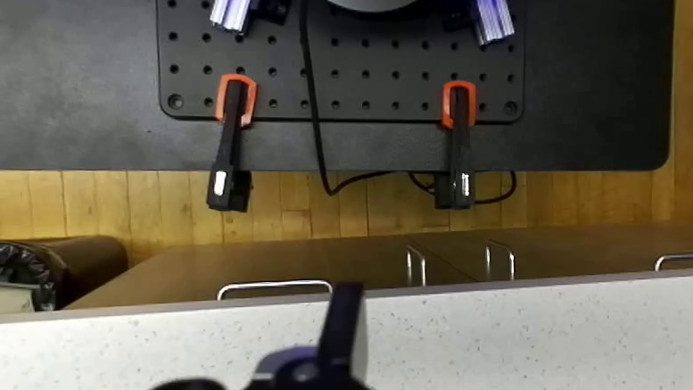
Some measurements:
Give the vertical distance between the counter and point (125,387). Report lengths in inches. about 0.0 in
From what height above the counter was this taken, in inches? about 19.2 in
